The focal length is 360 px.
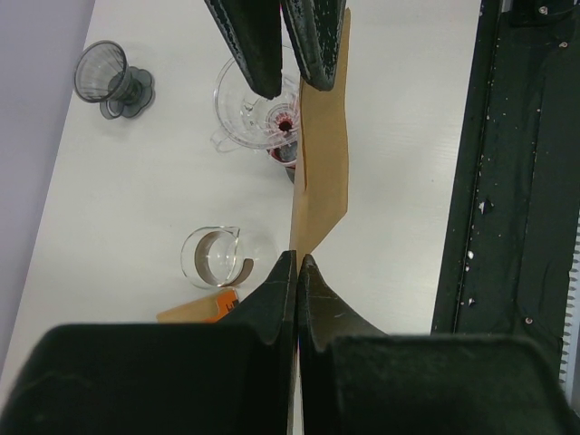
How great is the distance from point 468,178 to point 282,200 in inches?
10.22

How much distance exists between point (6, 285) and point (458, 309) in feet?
2.461

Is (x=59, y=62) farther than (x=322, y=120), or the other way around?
(x=59, y=62)

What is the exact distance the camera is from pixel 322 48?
0.097 meters

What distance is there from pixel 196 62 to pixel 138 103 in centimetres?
12.5

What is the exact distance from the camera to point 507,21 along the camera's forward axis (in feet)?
1.563

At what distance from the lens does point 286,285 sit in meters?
0.106

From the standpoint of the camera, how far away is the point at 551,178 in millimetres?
433

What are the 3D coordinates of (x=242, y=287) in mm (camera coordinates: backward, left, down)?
(-533, 78, 105)

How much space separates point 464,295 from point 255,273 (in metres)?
0.287

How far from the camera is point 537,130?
446 millimetres

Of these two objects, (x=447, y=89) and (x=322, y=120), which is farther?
(x=447, y=89)

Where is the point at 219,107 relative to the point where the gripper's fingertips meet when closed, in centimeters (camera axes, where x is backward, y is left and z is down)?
(-18.9, 7.3, -12.5)

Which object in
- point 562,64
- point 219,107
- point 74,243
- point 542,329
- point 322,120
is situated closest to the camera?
point 322,120

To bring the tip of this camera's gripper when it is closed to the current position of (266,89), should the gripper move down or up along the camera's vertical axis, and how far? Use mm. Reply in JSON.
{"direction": "up", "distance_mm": 59}

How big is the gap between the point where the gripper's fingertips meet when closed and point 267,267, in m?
0.382

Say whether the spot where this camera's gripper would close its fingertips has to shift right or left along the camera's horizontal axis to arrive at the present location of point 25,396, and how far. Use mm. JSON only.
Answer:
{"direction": "left", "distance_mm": 24}

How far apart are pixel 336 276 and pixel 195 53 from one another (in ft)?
1.479

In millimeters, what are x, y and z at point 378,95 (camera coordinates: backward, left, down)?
(-513, -122, -178)

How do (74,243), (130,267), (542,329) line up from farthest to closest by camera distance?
(74,243) > (130,267) > (542,329)

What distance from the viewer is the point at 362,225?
495mm

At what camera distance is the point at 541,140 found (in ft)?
1.452

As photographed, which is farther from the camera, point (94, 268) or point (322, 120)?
point (94, 268)

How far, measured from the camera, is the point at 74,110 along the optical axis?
0.675 m

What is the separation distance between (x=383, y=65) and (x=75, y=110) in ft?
1.887

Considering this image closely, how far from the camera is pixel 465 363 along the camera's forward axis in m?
0.032

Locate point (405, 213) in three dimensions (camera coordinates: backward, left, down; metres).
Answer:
(-0.482, -0.151, -0.006)
